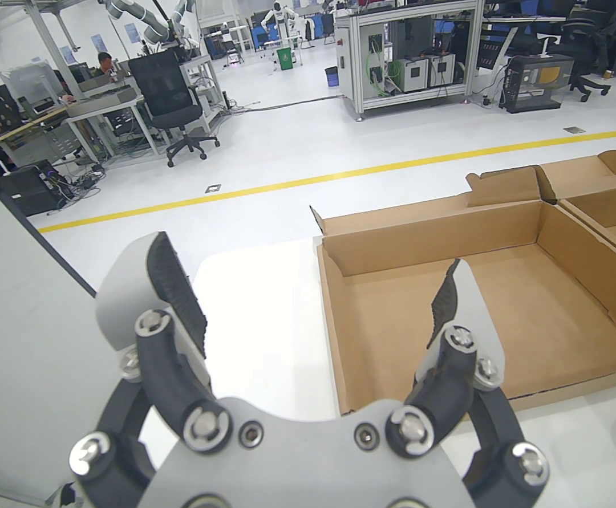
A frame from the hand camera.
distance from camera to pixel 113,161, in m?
3.300 metres
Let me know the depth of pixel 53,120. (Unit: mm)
2885 millimetres
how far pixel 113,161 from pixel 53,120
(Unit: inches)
28.6 inches
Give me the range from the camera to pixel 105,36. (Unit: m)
3.472 metres
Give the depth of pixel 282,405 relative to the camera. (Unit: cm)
29.5 centimetres
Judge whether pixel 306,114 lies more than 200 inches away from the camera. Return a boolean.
false
